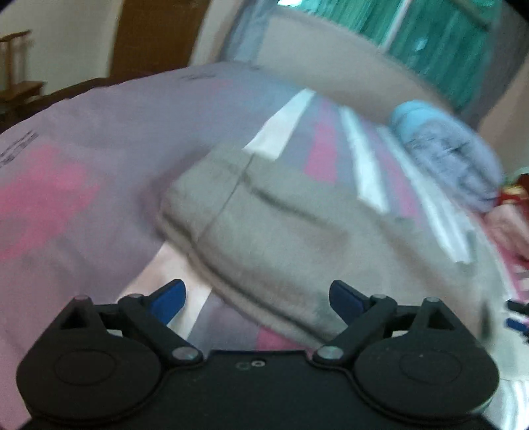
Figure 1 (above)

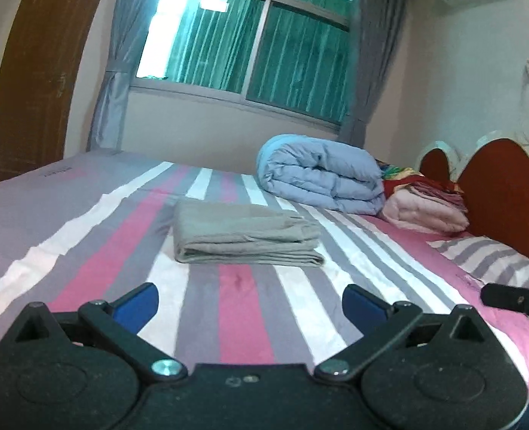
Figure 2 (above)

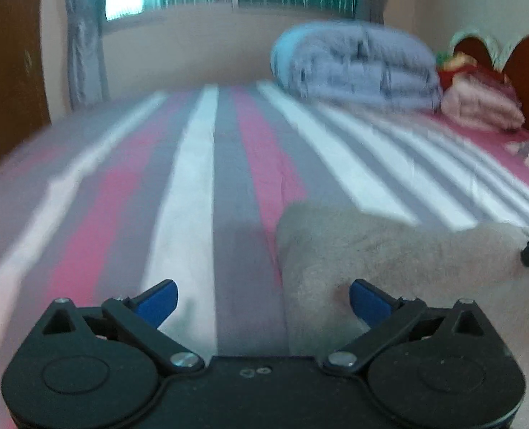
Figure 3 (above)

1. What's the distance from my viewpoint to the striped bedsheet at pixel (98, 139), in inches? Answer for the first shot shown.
9.7 inches
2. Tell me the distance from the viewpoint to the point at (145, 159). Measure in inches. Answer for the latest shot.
14.7 inches
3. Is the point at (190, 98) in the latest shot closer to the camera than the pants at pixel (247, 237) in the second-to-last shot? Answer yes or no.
no
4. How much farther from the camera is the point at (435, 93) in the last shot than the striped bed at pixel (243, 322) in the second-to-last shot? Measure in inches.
16.1 inches
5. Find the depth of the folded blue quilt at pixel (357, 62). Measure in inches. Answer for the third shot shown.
26.4 inches
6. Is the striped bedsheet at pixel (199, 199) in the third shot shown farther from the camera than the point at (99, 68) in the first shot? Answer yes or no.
no
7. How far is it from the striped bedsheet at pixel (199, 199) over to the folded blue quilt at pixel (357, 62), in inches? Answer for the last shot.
26.8 inches
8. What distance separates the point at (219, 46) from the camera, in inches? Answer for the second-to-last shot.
69.4 inches
